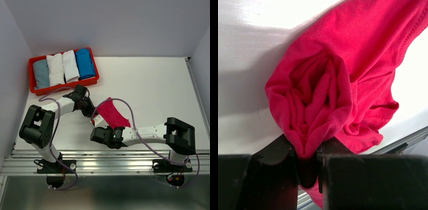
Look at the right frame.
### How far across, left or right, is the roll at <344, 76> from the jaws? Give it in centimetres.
2.5 centimetres to the right, roughly.

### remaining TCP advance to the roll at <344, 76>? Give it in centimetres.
1.5 centimetres in the pointing direction.

